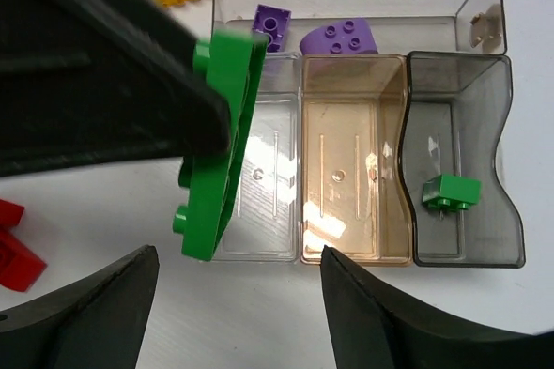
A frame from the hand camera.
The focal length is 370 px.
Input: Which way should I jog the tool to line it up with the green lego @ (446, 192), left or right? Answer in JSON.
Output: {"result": "right"}
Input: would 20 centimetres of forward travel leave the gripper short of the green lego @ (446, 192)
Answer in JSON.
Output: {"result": false}
